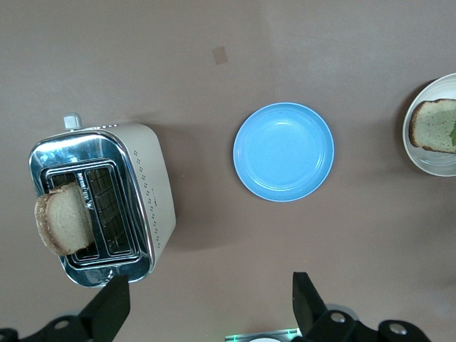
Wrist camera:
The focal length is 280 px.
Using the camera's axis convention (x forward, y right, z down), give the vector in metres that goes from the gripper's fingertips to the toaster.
(0.228, -0.154, -0.079)

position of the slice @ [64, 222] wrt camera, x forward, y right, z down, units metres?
(0.392, -0.237, 0.070)

